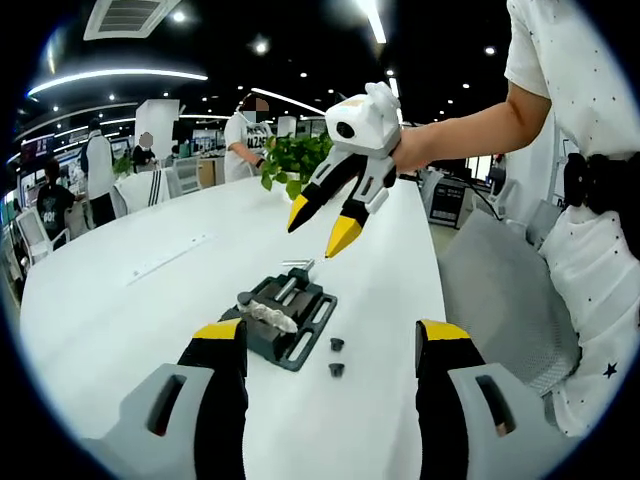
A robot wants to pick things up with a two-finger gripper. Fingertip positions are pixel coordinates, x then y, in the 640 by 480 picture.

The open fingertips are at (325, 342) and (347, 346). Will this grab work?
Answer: Yes

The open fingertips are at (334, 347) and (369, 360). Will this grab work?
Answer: No

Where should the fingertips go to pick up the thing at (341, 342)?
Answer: [[317, 352], [353, 338]]

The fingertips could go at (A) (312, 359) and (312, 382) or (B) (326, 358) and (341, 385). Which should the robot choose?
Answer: B

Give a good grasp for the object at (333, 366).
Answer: [[336, 360], [336, 383]]

